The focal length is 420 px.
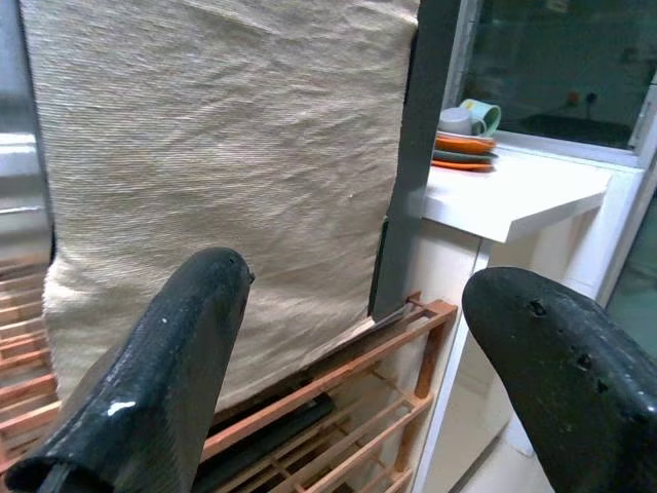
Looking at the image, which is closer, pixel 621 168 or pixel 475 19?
pixel 621 168

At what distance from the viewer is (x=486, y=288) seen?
0.304 ft

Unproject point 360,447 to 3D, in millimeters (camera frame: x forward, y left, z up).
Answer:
(618, -52, -308)

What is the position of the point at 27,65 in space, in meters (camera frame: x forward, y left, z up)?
(0.224, 0.164, 0.098)

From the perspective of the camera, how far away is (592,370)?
0.205 ft

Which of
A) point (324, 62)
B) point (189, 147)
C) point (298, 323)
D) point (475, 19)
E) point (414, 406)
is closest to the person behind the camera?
point (189, 147)

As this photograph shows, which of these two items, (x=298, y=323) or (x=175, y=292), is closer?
(x=175, y=292)

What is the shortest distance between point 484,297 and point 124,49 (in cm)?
23.8

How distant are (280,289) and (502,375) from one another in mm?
289

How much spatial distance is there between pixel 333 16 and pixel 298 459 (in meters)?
0.547

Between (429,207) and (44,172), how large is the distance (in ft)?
1.615

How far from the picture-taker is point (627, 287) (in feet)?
3.273

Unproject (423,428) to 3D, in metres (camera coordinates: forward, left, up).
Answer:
(0.697, -0.166, -0.316)

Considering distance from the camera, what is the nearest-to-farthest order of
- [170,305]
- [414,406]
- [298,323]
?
[170,305]
[298,323]
[414,406]

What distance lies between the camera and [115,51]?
0.752ft

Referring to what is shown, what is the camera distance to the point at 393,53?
37.6 cm

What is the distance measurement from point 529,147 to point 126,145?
95.6 cm

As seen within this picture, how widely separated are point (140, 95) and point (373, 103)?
0.678 ft

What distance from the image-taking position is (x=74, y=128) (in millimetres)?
231

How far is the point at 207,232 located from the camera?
11.71 inches

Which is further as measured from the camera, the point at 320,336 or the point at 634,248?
the point at 634,248

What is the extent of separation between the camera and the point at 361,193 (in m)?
0.401

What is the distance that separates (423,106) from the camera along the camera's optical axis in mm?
441
